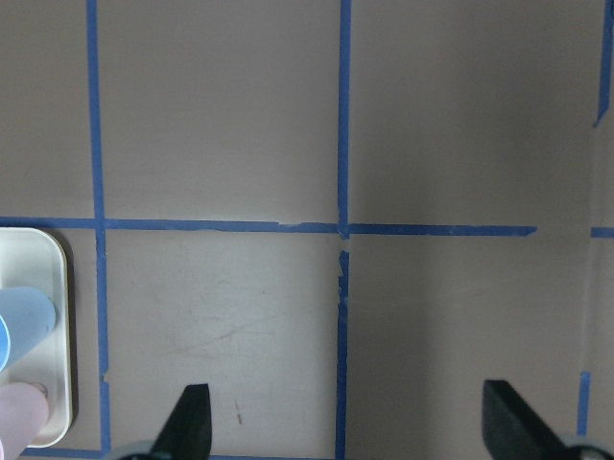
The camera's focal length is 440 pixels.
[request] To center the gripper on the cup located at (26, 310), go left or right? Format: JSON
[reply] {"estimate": "left"}
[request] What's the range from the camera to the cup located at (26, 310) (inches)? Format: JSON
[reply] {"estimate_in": 15.8}
